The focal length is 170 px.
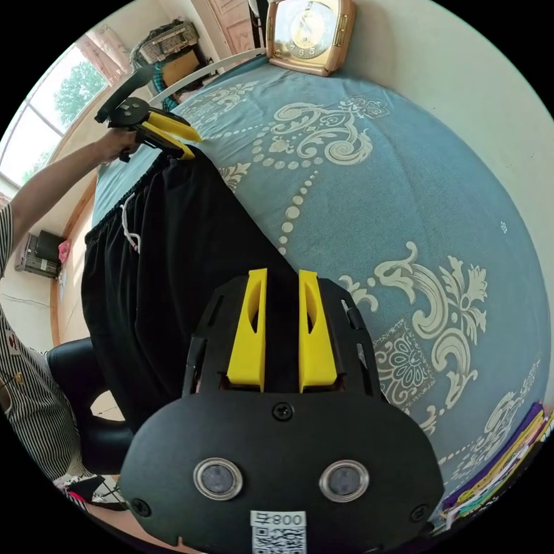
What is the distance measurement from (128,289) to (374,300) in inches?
14.36

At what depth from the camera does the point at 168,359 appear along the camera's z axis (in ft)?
0.654

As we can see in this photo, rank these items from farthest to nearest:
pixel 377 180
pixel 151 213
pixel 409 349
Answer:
pixel 151 213 > pixel 377 180 > pixel 409 349

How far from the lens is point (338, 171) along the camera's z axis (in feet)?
0.724

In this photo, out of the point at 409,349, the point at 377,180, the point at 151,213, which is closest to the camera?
the point at 409,349

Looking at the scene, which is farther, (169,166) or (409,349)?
(169,166)

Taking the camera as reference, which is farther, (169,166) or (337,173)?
(169,166)

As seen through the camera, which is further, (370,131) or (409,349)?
(370,131)

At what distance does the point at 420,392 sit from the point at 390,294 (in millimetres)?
138

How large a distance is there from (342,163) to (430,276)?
7.94 inches

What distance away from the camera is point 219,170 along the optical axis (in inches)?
10.64

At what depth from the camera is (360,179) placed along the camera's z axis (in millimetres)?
211

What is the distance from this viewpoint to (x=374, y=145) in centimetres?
21.6

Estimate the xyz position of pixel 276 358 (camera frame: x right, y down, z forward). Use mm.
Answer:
(-1, 90, 182)

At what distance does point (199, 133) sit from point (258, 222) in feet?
1.095

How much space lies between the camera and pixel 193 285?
0.221m

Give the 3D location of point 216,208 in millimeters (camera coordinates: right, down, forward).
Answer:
(-90, -101, 239)

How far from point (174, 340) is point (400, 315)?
0.950 feet

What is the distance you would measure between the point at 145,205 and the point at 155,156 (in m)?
0.216

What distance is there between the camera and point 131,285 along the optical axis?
23.3cm

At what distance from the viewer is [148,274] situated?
0.230m

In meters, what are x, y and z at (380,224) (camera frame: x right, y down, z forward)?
(0.131, -0.067, 0.194)

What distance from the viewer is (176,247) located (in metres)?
0.237
